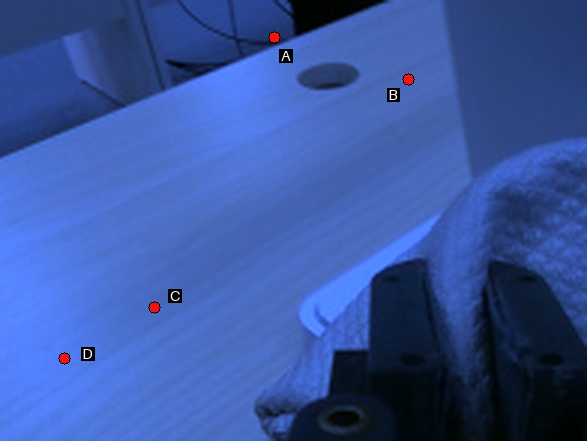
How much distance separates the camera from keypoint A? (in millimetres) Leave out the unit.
2163
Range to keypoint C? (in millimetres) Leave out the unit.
340
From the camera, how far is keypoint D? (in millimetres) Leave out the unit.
320
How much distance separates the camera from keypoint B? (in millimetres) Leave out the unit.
514
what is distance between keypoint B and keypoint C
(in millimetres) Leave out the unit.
283
